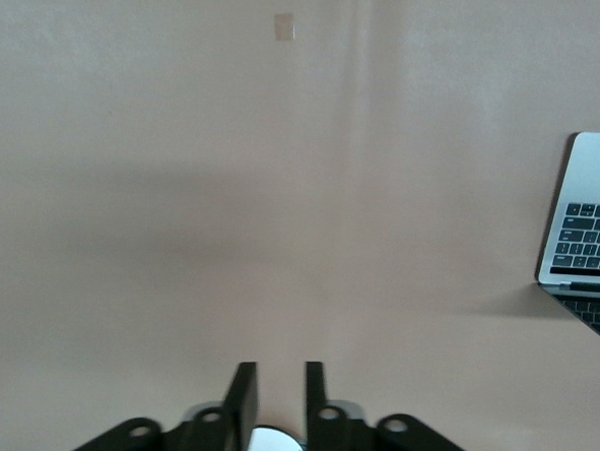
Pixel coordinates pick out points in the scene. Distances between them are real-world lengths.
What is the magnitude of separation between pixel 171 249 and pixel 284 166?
205 mm

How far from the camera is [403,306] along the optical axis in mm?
576

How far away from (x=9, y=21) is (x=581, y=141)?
2.386ft

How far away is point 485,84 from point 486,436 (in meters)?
0.553

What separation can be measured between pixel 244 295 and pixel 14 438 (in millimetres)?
514

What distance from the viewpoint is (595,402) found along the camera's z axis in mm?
608

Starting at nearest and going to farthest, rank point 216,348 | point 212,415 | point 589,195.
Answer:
point 212,415 < point 589,195 < point 216,348

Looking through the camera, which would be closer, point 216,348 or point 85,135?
point 85,135

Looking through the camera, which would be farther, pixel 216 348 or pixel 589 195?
pixel 216 348

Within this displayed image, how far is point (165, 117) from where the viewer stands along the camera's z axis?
20.28 inches

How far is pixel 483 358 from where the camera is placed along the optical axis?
0.594m

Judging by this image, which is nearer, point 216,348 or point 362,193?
point 362,193

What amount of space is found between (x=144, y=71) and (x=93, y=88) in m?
0.072

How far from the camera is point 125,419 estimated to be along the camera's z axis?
0.664 m

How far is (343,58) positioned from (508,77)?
0.666ft

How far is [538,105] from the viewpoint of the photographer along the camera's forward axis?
19.18 inches

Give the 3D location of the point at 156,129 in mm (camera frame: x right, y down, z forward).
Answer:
(-188, -126, 521)

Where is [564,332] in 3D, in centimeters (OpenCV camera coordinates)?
(39.8, 16.1, 57.6)

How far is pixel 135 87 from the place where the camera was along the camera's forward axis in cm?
50.7

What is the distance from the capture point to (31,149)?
53.7 cm

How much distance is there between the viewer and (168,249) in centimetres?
56.9

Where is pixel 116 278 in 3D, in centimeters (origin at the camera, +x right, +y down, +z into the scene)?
(-27.4, 8.0, 58.7)

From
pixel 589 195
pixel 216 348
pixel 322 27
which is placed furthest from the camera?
pixel 216 348
